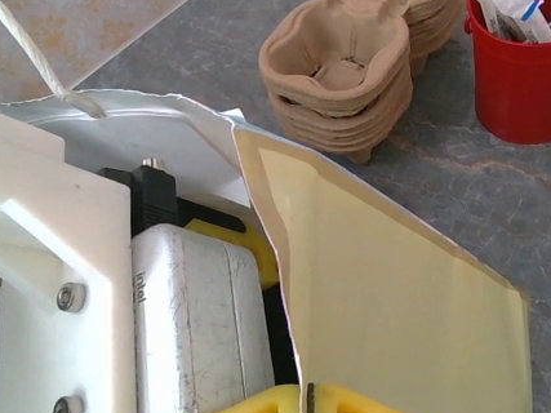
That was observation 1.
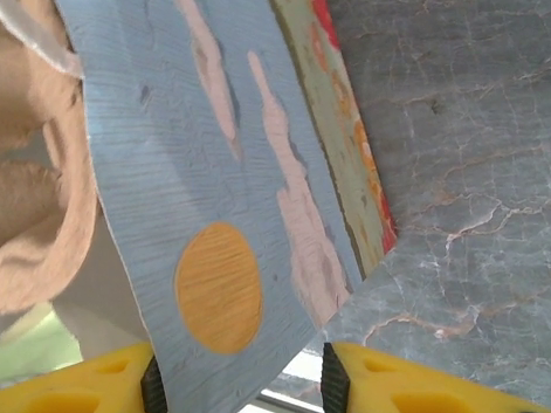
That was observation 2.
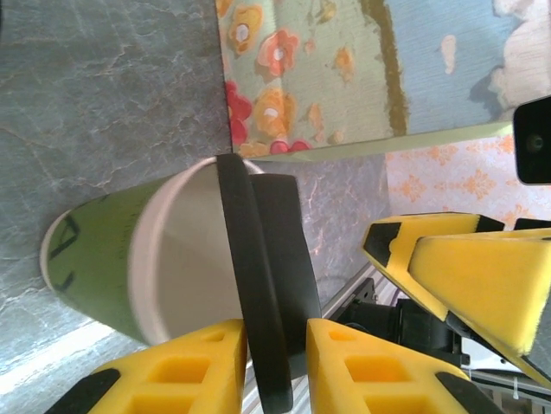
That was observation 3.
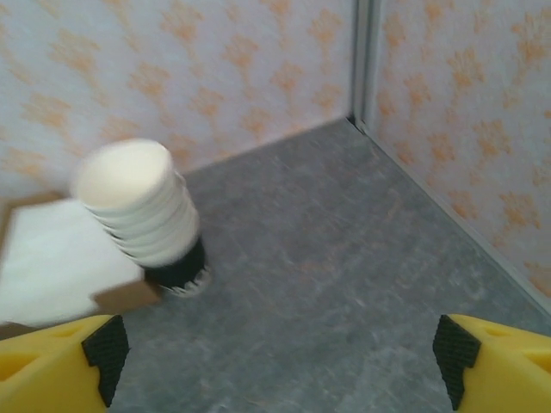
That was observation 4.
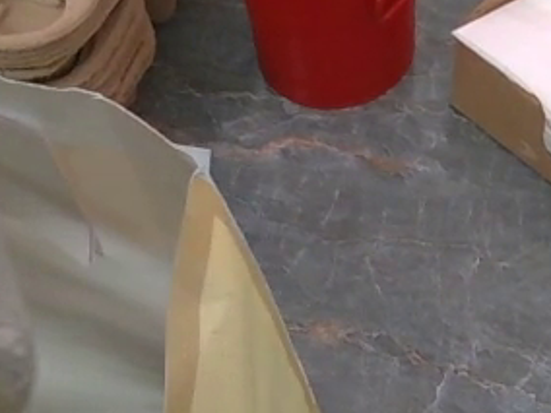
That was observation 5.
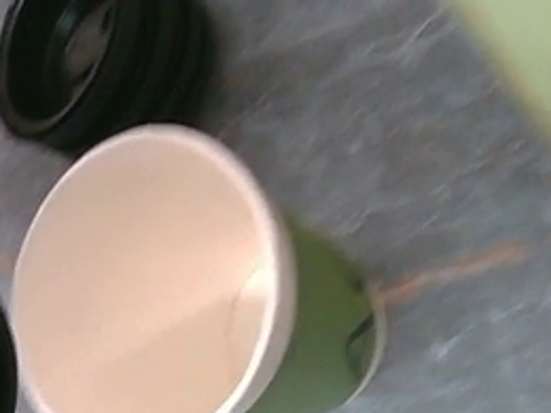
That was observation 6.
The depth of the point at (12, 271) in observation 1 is 9.4 cm.
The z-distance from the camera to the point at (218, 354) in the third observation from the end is 37.4 cm.
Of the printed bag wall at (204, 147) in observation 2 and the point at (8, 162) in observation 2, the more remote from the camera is the point at (8, 162) in observation 2.
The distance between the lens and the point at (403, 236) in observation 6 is 30.4 cm.
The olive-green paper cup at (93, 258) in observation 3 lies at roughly 13.3 cm from the camera.
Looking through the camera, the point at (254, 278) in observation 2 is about 11.8 cm away.
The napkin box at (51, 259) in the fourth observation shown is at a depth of 43.9 cm.
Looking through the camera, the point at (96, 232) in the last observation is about 25.1 cm away.
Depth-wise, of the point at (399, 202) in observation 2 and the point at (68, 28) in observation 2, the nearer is the point at (68, 28) in observation 2.
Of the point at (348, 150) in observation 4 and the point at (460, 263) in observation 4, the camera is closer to the point at (460, 263) in observation 4.
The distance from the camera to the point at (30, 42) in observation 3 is 17.4 cm.
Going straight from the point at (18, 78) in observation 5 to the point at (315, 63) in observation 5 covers 14.7 cm.
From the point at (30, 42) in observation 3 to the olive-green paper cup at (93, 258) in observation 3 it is 12.7 cm.
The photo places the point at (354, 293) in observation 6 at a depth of 26.6 cm.
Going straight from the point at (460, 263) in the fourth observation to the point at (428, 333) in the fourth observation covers 10.3 cm.
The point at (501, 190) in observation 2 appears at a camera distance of 31.1 cm.
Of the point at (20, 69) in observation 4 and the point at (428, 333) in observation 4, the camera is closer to the point at (428, 333) in observation 4.
